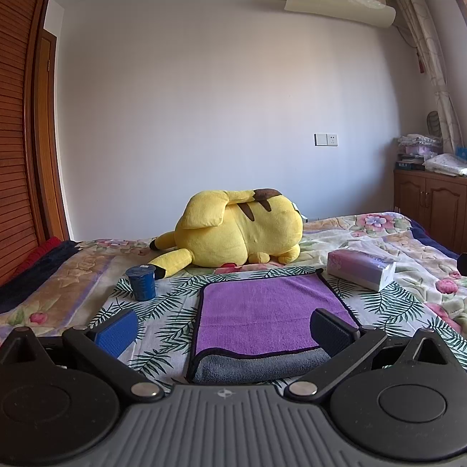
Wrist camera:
For someone behind the camera facing the same way, is the tissue pack on their left-hand side?
Answer: no
To make the yellow plush toy's bounding box enclose the tissue pack as well, do you extend it on the left or right side?
Answer: right
When the yellow plush toy is pulled away from the blue cup, which side of the yellow plush toy goes first, left or right?
Answer: right
For the blue cup to be kept by the crop, which half of the frame should be trimmed off, right or left?
Answer: right
